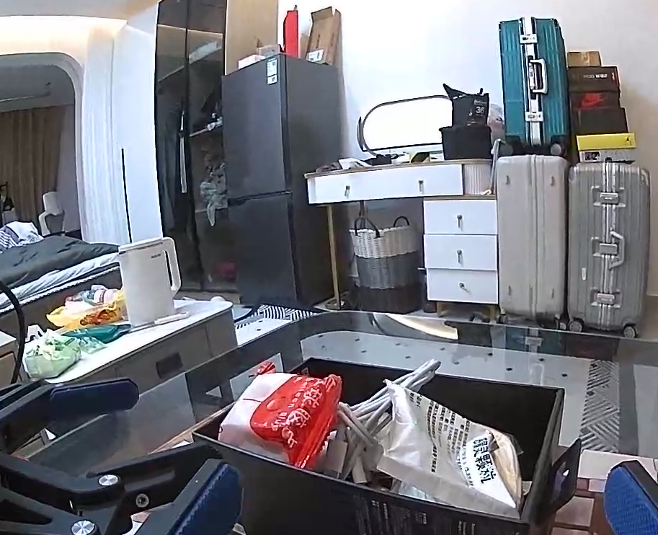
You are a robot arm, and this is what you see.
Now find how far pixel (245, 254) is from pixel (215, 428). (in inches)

96.1 inches

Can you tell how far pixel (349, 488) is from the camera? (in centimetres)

16.3 centimetres

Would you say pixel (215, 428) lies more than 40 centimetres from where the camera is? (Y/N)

N

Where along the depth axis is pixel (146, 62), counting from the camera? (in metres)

2.991 metres

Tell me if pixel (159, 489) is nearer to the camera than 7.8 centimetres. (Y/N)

N

